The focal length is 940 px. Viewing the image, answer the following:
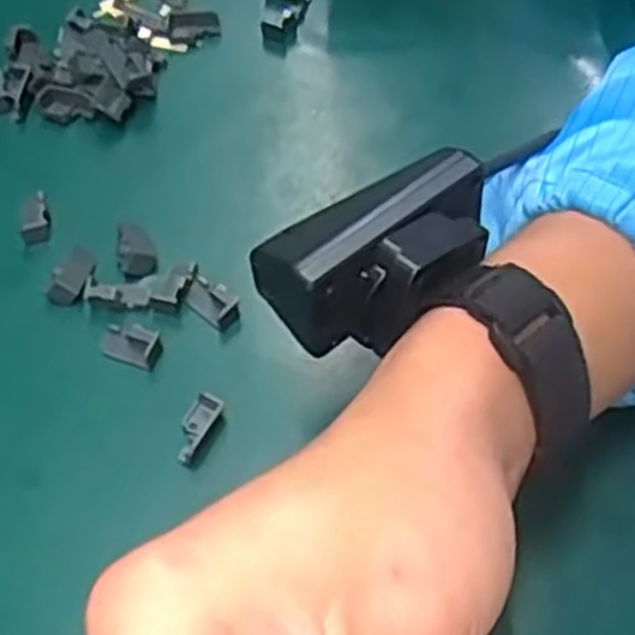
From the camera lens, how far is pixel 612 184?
267 mm

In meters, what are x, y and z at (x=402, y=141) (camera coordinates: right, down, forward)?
(0.035, -0.072, 0.377)

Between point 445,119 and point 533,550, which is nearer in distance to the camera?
point 533,550

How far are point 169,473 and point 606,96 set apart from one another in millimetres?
188

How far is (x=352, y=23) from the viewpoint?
1.362ft

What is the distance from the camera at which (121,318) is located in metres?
0.34

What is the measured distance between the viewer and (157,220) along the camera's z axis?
358mm

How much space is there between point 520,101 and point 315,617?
0.27 meters

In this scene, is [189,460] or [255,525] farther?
[189,460]

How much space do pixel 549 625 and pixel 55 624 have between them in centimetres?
14.7

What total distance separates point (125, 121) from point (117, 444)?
140 mm

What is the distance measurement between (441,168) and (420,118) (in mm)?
115

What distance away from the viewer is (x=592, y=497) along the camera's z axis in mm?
291

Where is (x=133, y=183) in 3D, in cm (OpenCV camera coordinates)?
(-7.1, -5.2, 37.0)

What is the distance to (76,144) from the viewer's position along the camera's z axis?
0.38 meters

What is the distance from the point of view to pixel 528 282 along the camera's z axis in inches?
9.71

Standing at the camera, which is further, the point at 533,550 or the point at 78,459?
the point at 78,459

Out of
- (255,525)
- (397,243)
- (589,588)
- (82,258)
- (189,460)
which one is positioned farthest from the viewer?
(82,258)

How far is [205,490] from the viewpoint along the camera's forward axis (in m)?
0.31

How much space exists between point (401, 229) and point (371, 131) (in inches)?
5.38

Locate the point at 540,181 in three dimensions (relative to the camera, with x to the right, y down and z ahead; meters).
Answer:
(0.069, -0.042, 0.286)

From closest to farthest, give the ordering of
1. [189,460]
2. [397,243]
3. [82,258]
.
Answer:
[397,243], [189,460], [82,258]

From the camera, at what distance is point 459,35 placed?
40.5 centimetres
